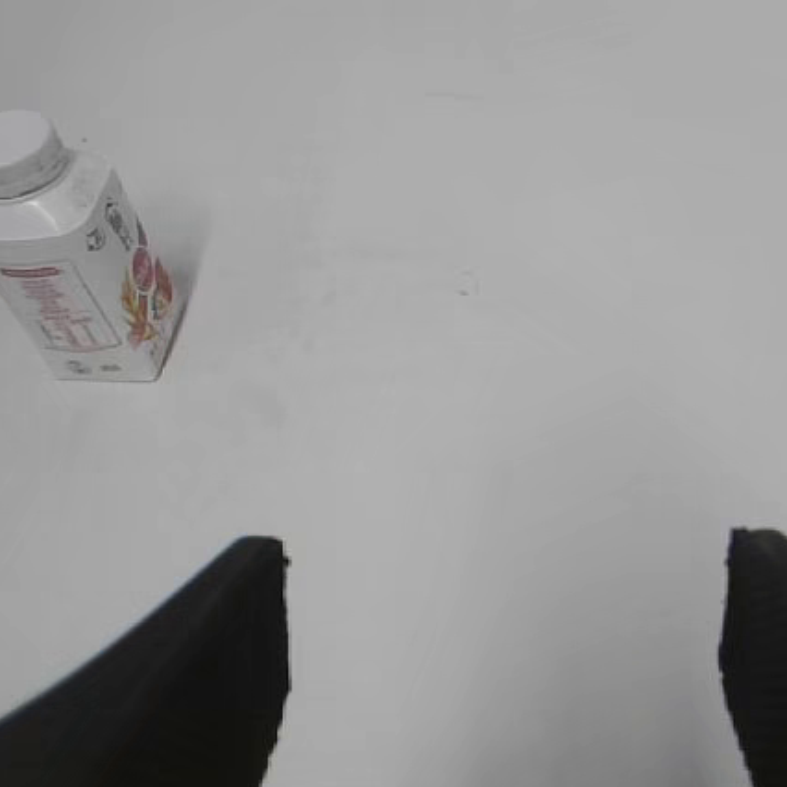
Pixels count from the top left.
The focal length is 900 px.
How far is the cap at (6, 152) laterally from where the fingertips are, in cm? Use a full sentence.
Measured left/right from the fingertips, the cap at (6, 152) sits 19.3 cm to the left.

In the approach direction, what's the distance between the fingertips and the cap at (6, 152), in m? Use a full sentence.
Moving straight along its axis, the tool tip reaches the level of the cap at (6, 152) after 0.276 m.

